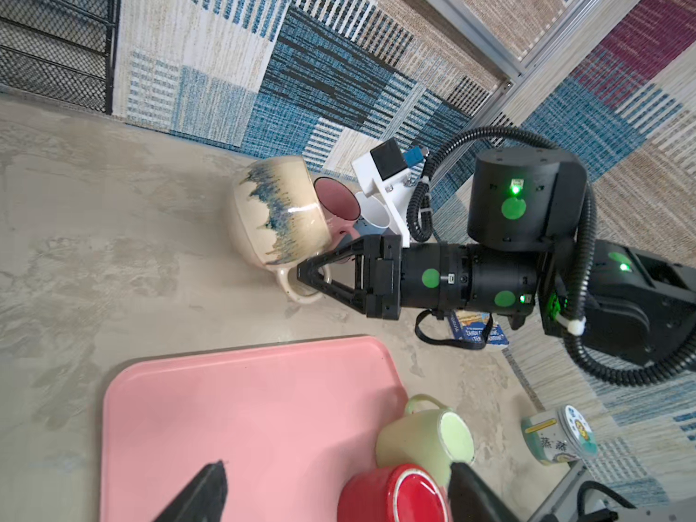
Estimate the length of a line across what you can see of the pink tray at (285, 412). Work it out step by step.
True size ≈ 29.7 cm
Edges: (102, 447), (373, 447)
Size in the image = 373 − 102 = 271 px
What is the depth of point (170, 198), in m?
0.47
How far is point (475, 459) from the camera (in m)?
0.51
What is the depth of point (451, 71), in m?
0.70
